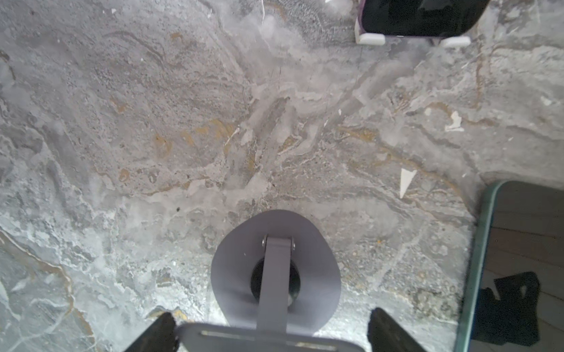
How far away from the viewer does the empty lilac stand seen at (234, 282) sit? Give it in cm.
15.1
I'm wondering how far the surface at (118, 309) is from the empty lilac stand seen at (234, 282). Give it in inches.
3.3
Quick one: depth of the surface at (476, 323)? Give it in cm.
14.5
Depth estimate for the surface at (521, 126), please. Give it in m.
0.163
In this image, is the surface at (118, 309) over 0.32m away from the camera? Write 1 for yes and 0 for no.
0
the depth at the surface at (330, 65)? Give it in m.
0.168
